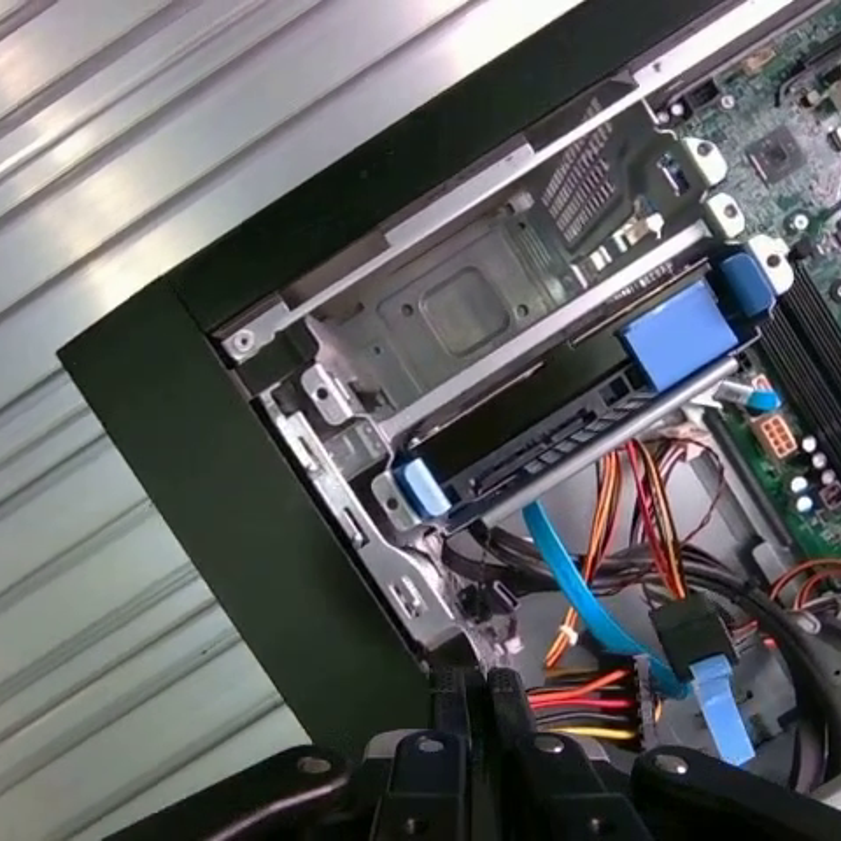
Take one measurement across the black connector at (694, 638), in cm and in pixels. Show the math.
True size ≈ 1.4 cm
Edge pixels: (679, 599), (703, 660)
Apparent size = √((703 - 679)² + (660 - 599)²) = 66 px
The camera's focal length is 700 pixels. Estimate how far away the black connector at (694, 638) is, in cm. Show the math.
Distance from the camera = focal length × true size / apparent size = 700 × 1.4 / 66 = 14.8 cm
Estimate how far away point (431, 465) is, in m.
0.20
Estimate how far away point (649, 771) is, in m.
0.10
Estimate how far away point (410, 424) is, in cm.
19.6
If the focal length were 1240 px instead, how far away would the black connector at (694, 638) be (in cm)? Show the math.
Distance from the camera = focal length × true size / apparent size = 1240 × 1.4 / 66 = 26.3 cm
